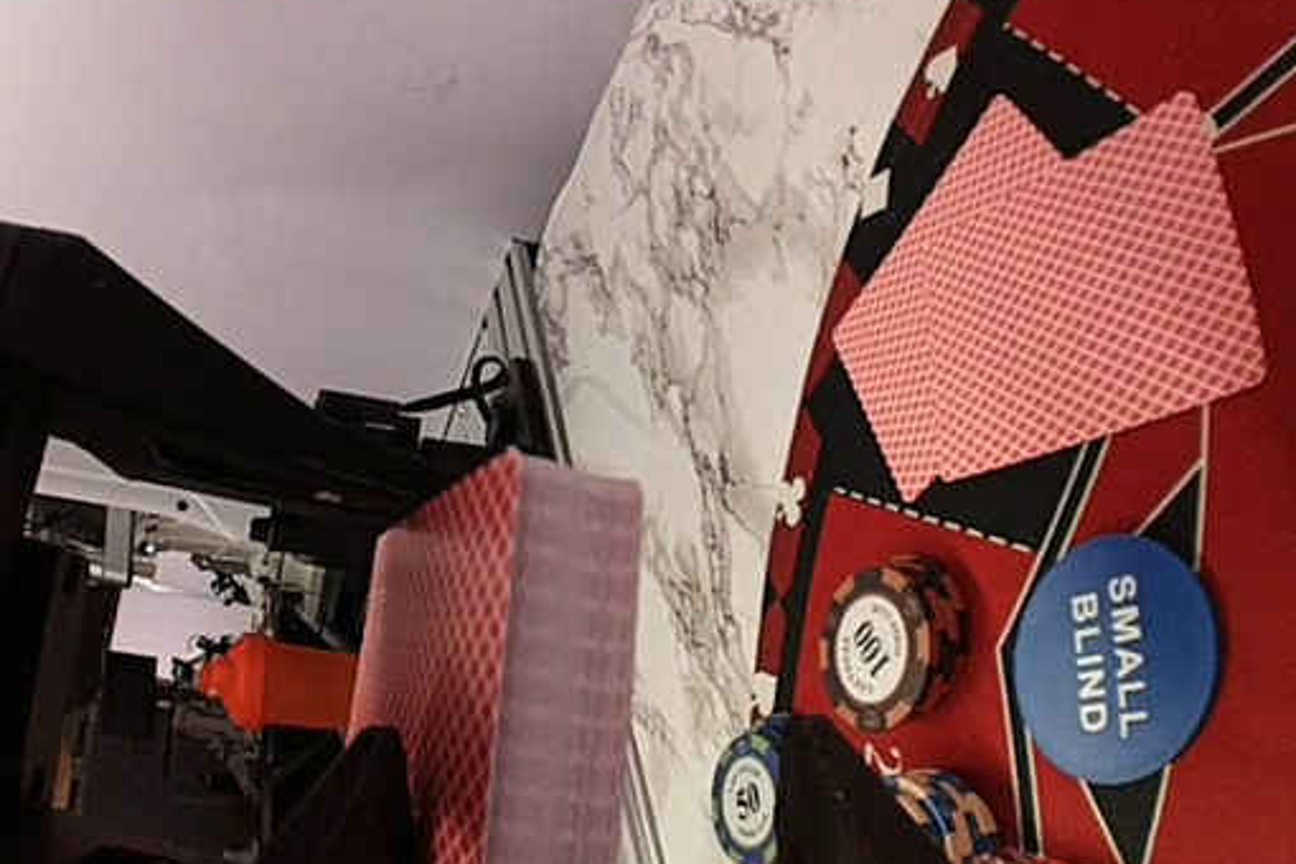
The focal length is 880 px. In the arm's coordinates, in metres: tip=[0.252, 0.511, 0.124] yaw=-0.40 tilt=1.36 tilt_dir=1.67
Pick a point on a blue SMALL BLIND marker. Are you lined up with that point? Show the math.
Blue SMALL BLIND marker: pixel (1121, 631)
Going straight down, the gripper lands at: (1121, 724)
Error right in the image ≈ 0.003 m
Error up in the image ≈ 0.018 m
Image right, in the arm's axes = (cos(yaw), sin(yaw)) = (cos(-0.40), sin(-0.40)) = (0.921, -0.389)
Image up, in the arm's axes = (-sin(yaw), cos(yaw)) = (0.389, 0.921)
Move = error right · image right + error up · image up = 0.003 · (0.921, -0.389) + 0.018 · (0.389, 0.921) = (0.010, 0.015) m
Goal = tip + move = (0.252, 0.511) + (0.010, 0.015) = (0.262, 0.526) m
Distance to move = √(0.010² + 0.015²) = 0.018 m
Lined up (within 0.02 m)? 0.018 < 0.02, so yes
